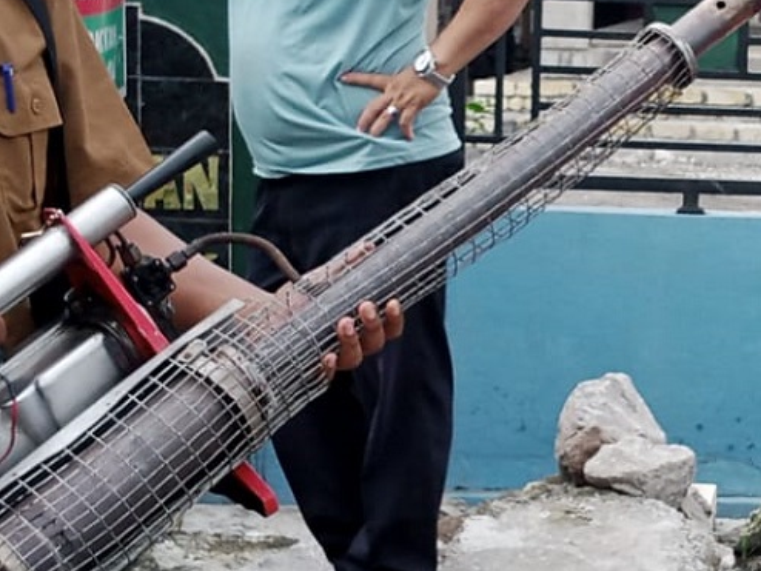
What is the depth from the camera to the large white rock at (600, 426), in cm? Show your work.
Opposite edges: (555, 456), (651, 409)
Actual size parallel to the image plane ≈ 28.8 cm
Size in pixels = √((651 - 555)² + (456 - 409)²) = 107 px
Focal length ≈ 1880 px
Distance from the camera = focal length · actual size / size in pixels = 1880 · 28.8 / 107 = 506.0 cm
